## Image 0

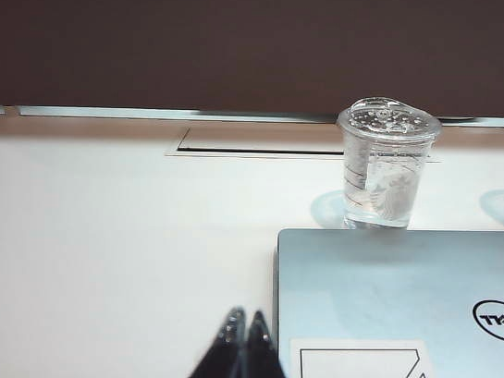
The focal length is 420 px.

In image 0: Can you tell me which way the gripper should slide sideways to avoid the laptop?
Left
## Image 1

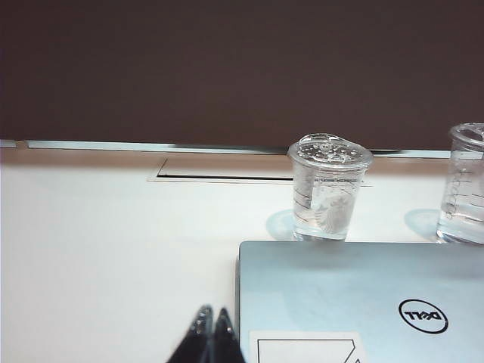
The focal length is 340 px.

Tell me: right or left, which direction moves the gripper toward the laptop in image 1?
Right
